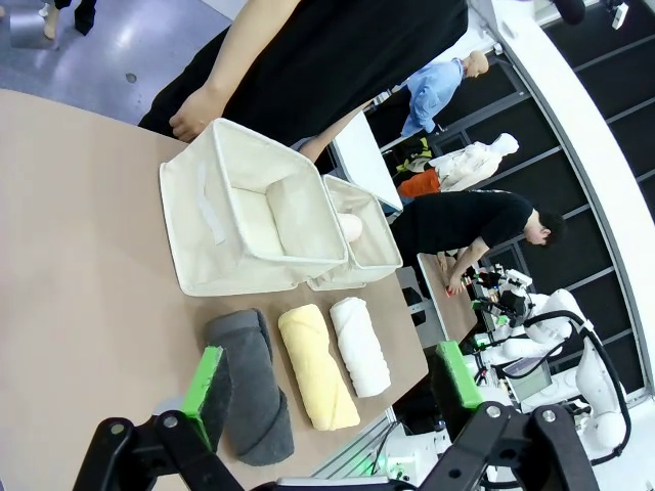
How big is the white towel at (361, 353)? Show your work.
Real size ≈ 21.3 cm
Edge pixels: (343, 300), (376, 395)
Size in the image = √((376 − 343)² + (395 − 300)²) = 101 px
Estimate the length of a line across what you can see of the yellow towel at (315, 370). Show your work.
Real size ≈ 7.0 cm
Edge pixels: (296, 377), (336, 363)
Size in the image = √((336 − 296)² + (377 − 363)²) = 42 px
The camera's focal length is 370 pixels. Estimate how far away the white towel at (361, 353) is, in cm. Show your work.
Distance from the camera = focal length × real size / size in the image = 370 × 21.3 / 101 = 78.0 cm
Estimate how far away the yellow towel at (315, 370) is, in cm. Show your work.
Distance from the camera = focal length × real size / size in the image = 370 × 7.0 / 42 = 61.7 cm
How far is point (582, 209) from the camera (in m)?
3.86
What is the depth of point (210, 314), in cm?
51.2
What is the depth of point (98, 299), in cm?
36.9
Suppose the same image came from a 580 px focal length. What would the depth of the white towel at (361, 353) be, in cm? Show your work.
Distance from the camera = focal length × real size / size in the image = 580 × 21.3 / 101 = 122.3 cm
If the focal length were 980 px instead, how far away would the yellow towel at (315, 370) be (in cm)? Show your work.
Distance from the camera = focal length × real size / size in the image = 980 × 7.0 / 42 = 163.3 cm
